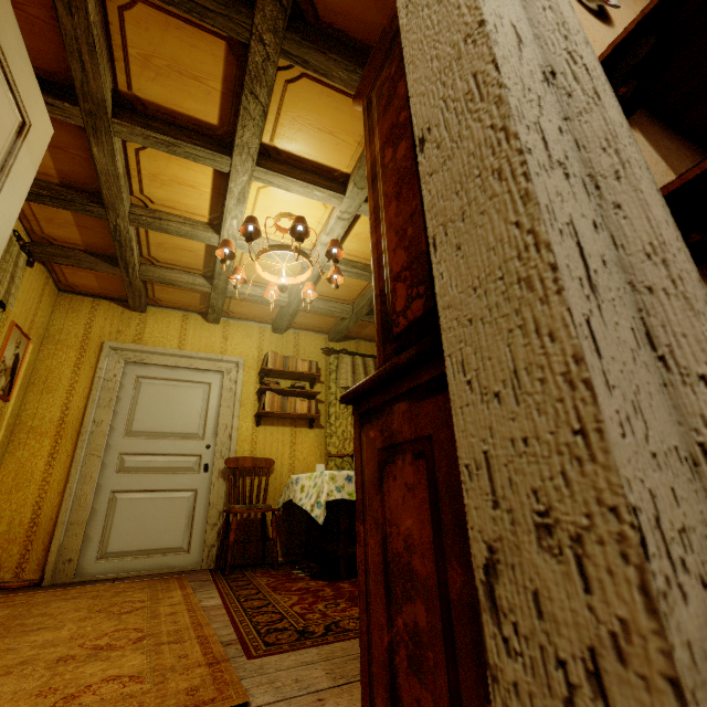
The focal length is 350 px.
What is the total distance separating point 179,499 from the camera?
12.5 feet

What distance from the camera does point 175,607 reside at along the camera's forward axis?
2.31 metres

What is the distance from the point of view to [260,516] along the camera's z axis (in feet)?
13.3

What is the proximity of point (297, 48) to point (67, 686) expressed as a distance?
2990 mm

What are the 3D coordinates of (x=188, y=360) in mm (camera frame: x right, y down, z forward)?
(-2018, 88, 4320)

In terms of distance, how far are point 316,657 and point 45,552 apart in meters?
3.15

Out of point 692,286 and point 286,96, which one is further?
point 286,96

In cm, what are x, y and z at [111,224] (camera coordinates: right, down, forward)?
(-202, -107, 294)

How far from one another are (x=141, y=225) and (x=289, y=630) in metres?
3.12

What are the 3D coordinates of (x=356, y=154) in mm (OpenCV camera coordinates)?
(20, -1432, 2539)

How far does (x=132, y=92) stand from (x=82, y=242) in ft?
5.83

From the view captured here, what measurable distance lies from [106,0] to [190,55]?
15.3 inches

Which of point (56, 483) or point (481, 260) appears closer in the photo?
point (481, 260)

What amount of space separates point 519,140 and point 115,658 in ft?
7.68

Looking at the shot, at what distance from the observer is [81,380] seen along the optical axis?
379 cm

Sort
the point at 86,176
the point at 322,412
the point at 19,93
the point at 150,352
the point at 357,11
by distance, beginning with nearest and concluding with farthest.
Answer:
the point at 19,93, the point at 357,11, the point at 86,176, the point at 150,352, the point at 322,412

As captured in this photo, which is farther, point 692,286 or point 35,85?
point 35,85

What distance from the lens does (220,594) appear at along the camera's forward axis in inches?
102

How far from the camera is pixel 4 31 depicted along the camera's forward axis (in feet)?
3.65

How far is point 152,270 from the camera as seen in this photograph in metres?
3.63

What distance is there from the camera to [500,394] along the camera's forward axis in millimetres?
480

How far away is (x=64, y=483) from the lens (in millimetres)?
3438

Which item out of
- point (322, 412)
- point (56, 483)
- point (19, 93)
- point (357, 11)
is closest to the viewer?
point (19, 93)
